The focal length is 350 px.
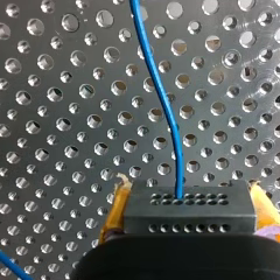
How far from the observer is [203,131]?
227 millimetres

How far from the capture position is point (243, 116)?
22.0 cm

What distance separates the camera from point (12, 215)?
0.897ft

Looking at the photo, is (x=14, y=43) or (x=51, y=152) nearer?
(x=14, y=43)

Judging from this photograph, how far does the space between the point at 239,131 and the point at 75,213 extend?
137 millimetres

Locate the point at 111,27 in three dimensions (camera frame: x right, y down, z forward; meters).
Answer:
(-0.016, -0.065, 0.208)

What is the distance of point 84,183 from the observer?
255 millimetres

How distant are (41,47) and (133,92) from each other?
0.059 m

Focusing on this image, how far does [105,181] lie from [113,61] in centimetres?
8.5

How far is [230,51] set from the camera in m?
0.204

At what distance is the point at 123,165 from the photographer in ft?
0.804

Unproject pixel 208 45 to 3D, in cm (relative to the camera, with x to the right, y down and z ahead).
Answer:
(4.0, -5.6, 20.6)

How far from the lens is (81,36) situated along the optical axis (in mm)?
212

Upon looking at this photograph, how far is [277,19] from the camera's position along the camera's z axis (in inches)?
7.64

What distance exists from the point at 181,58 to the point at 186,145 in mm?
57

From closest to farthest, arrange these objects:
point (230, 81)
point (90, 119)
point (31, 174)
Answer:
point (230, 81) < point (90, 119) < point (31, 174)

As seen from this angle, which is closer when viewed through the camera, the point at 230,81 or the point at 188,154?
the point at 230,81
